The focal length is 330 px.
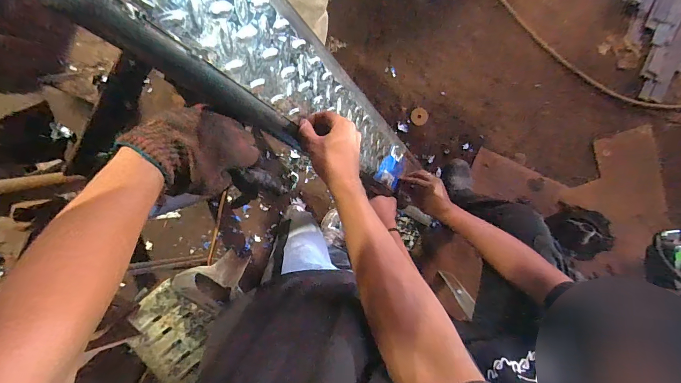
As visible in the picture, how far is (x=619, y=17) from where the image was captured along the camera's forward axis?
129.3 cm

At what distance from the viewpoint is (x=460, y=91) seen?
1382 millimetres

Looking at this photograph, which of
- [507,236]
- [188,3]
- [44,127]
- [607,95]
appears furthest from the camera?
[607,95]

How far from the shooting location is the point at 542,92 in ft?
4.230

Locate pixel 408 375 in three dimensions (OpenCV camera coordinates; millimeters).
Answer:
(62, 168, 302)

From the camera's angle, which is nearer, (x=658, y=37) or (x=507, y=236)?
(x=507, y=236)

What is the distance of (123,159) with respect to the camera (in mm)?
317

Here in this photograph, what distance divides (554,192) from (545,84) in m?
0.491

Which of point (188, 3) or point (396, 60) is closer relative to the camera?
point (188, 3)

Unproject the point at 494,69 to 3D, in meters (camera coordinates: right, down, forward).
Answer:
(0.618, -0.489, 1.326)

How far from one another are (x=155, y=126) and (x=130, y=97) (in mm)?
76

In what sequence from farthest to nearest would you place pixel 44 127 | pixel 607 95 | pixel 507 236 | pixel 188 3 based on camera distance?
pixel 607 95 > pixel 507 236 > pixel 44 127 > pixel 188 3

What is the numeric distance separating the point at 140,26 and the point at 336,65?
0.276 metres

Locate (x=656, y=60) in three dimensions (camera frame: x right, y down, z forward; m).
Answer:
(1.267, -0.525, 1.326)

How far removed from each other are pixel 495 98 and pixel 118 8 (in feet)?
4.477

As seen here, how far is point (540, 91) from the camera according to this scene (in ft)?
4.232

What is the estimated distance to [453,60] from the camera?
136.3 cm

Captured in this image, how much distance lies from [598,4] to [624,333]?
4.575 feet

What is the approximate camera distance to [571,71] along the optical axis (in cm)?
124.4

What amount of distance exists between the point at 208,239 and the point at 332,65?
999 millimetres

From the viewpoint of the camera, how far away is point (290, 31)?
0.393m

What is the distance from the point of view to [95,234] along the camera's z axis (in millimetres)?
255

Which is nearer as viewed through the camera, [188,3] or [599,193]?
[188,3]
